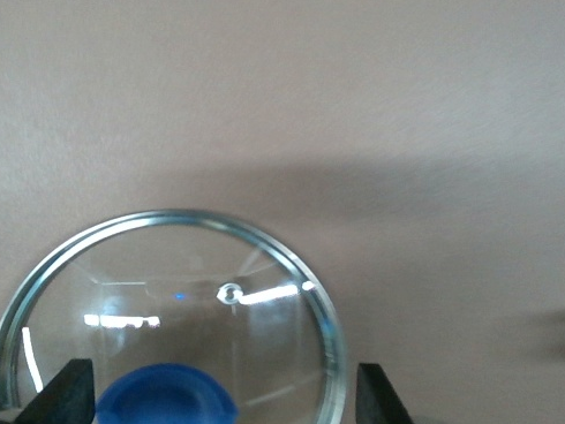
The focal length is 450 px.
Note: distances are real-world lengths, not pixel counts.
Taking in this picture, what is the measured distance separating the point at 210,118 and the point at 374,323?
135 millimetres

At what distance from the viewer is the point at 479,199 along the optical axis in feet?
0.796

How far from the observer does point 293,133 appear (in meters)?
0.222

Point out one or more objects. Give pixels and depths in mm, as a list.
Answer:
- lid (171, 328): 217 mm

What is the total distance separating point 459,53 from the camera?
0.234 meters

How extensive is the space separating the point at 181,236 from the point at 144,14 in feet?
0.347

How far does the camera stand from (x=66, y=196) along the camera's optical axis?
204mm

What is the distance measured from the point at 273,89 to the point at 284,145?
2.8cm

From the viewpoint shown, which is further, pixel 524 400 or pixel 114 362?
pixel 524 400

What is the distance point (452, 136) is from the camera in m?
0.237

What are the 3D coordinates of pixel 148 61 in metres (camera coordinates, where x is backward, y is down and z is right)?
(-0.207, -0.071, -0.063)

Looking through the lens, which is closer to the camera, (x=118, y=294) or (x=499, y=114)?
(x=118, y=294)

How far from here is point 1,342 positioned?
202 millimetres

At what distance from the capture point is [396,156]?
23.2 cm

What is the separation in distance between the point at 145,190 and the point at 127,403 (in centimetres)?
9.5

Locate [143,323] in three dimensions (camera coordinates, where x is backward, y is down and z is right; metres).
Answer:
(-0.215, 0.055, -0.068)

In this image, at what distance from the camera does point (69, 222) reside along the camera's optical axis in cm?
20.6

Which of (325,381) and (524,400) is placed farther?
(524,400)
